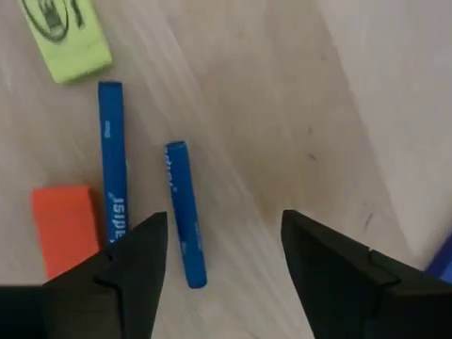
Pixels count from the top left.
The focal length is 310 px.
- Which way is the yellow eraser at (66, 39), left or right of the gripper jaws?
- left
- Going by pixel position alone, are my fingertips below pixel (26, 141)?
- yes
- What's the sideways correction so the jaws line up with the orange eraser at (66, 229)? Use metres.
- 0.057 m to the left
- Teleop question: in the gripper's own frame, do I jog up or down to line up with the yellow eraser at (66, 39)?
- up
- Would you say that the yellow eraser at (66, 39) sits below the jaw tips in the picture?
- no
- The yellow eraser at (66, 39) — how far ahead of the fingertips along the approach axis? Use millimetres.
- 10 mm
